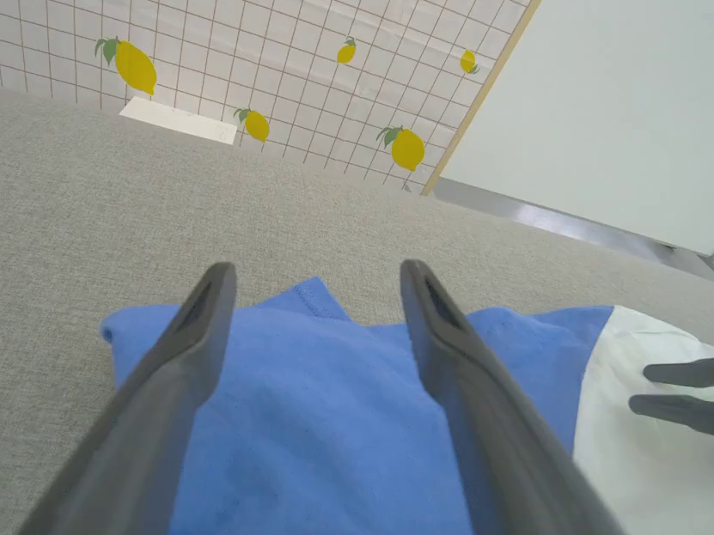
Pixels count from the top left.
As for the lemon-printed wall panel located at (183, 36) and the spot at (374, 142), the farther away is the spot at (374, 142).
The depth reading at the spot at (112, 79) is 0.751 meters.
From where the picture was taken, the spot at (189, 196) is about 0.294 meters away.
